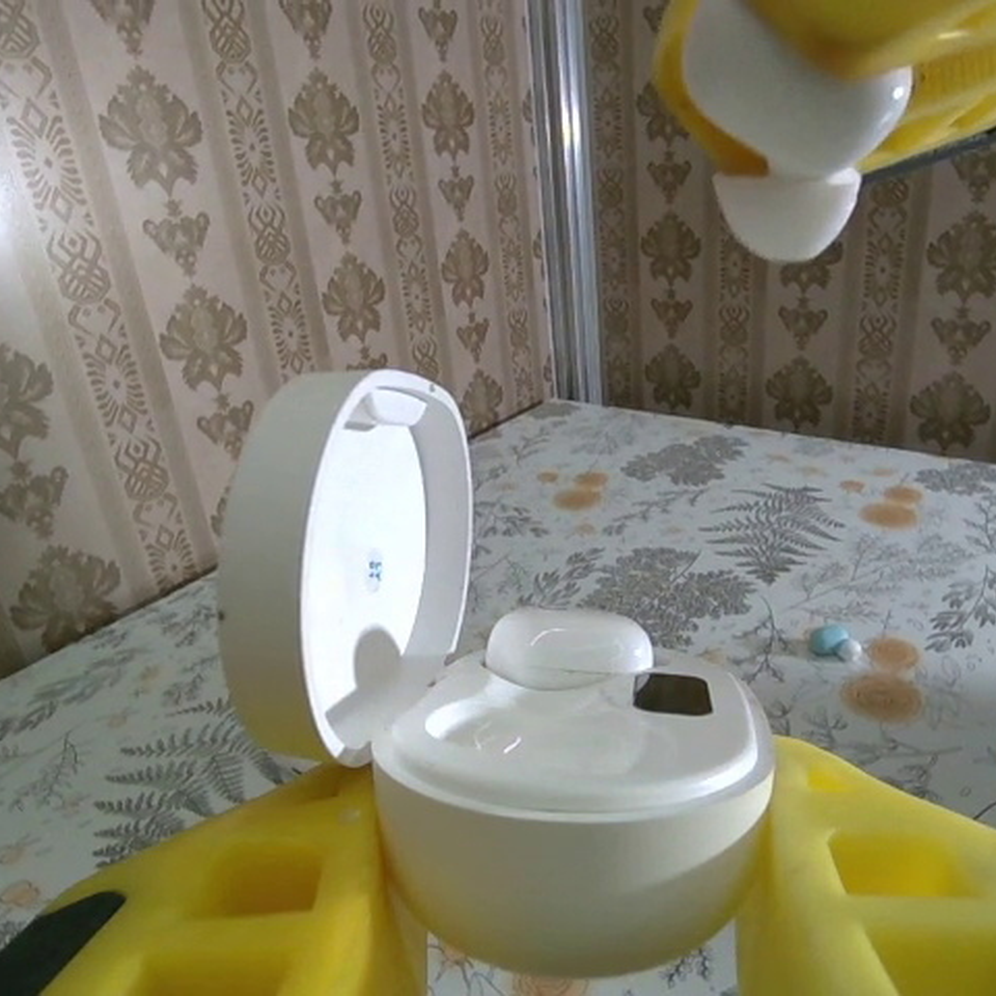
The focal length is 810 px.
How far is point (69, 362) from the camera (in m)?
0.499
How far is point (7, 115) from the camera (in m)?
0.448
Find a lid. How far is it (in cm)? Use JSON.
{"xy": [343, 569], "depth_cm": 8.9}
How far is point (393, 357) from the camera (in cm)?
72.1
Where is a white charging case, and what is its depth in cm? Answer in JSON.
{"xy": [569, 831], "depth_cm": 6.2}
